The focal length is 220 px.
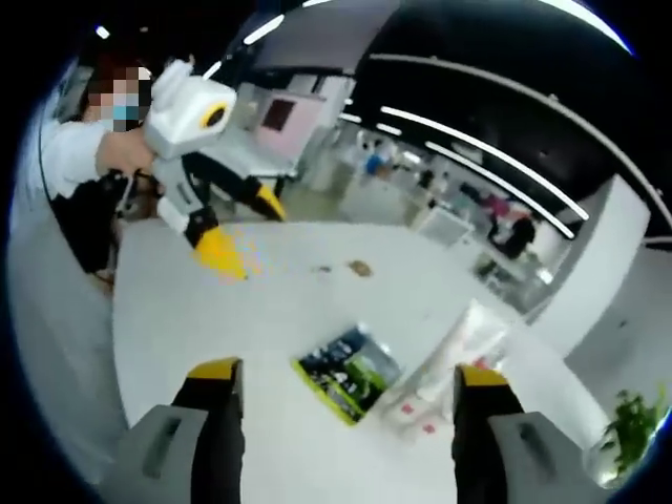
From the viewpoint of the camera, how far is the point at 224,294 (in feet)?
1.050

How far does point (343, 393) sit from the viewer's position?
26.4 centimetres

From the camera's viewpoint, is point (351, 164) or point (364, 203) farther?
point (351, 164)

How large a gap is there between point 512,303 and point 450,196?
103.66 inches

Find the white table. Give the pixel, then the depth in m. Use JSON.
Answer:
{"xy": [210, 315], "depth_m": 0.276}

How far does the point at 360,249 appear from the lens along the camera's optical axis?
0.680m

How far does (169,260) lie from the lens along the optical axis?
310mm

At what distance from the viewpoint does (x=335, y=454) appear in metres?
0.186

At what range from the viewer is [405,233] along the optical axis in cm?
105.4

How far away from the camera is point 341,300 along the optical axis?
43.5 centimetres

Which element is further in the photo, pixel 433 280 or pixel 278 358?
pixel 433 280

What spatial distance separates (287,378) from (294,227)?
17.92 inches

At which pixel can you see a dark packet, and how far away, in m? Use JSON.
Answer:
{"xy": [345, 375], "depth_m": 0.290}

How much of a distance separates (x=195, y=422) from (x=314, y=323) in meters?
0.313

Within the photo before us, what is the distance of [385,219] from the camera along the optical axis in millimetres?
2722

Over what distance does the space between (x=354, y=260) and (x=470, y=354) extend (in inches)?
16.34

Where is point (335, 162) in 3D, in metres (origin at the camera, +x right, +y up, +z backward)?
(-0.221, 1.593, -3.281)

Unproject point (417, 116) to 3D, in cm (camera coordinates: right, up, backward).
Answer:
(121.3, 262.8, -323.7)

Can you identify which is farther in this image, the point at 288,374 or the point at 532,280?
the point at 532,280
